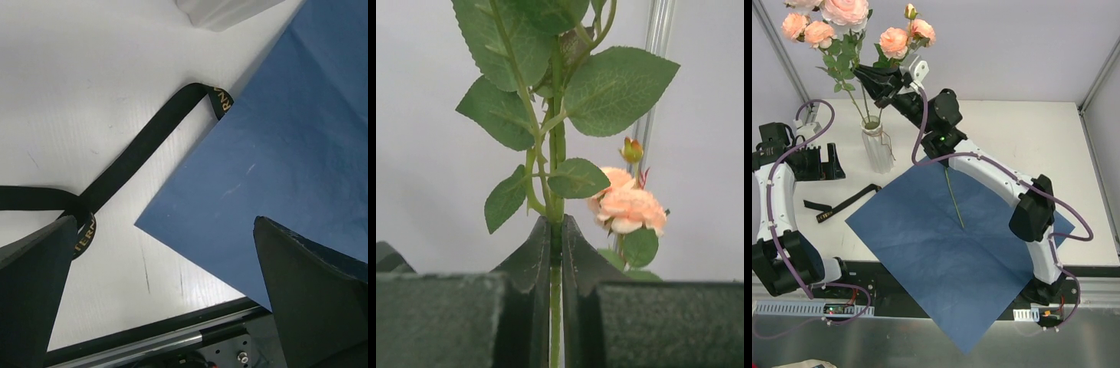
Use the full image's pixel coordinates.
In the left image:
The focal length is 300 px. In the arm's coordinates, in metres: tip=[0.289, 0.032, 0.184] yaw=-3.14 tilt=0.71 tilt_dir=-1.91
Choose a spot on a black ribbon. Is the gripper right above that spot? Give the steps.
Black ribbon: pixel (135, 154)
Going straight down, the gripper lands at: (120, 171)
Error right in the picture: about 0.015 m
Error up in the picture: about 0.017 m
Picture right, in the arm's axes = (cos(yaw), sin(yaw)) = (cos(-3.14), sin(-3.14)) = (-1.000, -0.002)
Picture up, in the arm's axes = (-sin(yaw), cos(yaw)) = (0.002, -1.000)
Move = error right * picture right + error up * picture up = 0.015 * (-1.000, -0.002) + 0.017 * (0.002, -1.000) = (-0.015, -0.017) m
Goal = tip + move = (0.289, 0.032) + (-0.015, -0.017) = (0.274, 0.015) m
Distance to move = sqrt((-0.015)^2 + (-0.017)^2) = 0.023 m
Lined up (within 0.02 m)? 0.023 >= 0.02, so no
